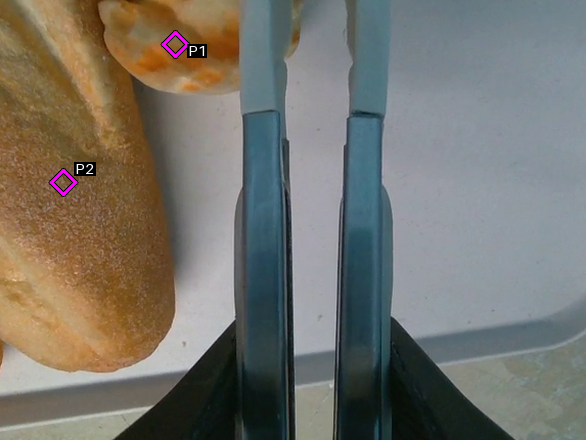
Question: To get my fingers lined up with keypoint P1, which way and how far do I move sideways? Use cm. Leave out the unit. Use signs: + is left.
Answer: 3.7

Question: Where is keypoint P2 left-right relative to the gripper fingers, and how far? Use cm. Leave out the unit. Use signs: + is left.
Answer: 7.1

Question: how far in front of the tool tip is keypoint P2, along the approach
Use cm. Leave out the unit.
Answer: 3.1

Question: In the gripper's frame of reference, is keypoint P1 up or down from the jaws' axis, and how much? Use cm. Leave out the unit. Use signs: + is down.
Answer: -6.1

